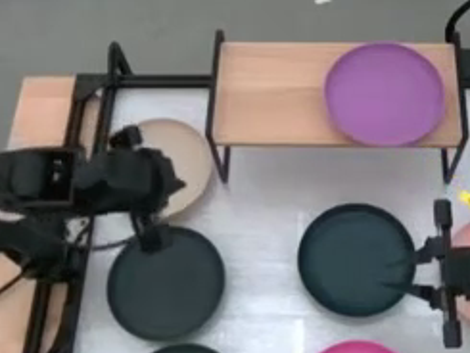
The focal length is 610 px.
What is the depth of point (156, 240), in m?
0.841
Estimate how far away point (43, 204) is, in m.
0.719
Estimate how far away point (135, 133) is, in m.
0.867
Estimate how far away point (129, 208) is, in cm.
83.9
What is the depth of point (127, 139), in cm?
86.4
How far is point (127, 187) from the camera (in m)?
0.732
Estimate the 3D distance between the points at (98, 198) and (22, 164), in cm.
9.6
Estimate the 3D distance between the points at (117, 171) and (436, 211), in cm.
38.8
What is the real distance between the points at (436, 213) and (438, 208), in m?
0.008
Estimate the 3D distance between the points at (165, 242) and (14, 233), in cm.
24.1
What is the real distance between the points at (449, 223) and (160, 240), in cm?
39.2
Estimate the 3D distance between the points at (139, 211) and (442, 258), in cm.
42.5
